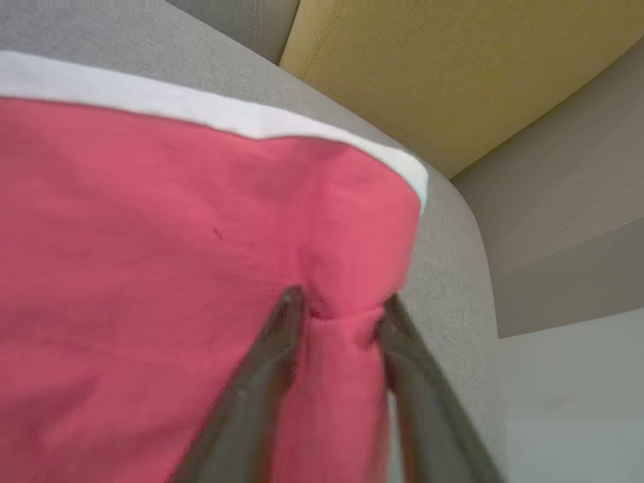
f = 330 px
hey which is further back, the point at (483, 24) or the point at (573, 123)
[A] the point at (483, 24) [B] the point at (573, 123)
B
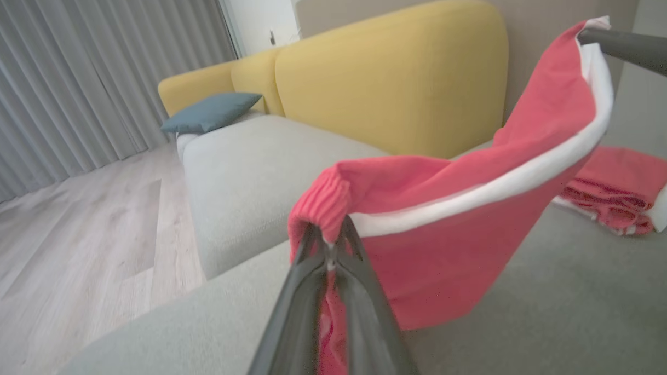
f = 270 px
hey which is further back, the point at (437, 22) or the point at (164, 287)
[A] the point at (164, 287) [B] the point at (437, 22)
A
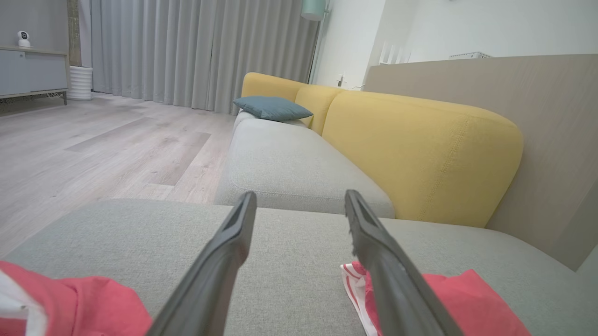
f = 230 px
hey which is further back, the point at (180, 155) or the point at (296, 261)
[A] the point at (180, 155) [B] the point at (296, 261)
A
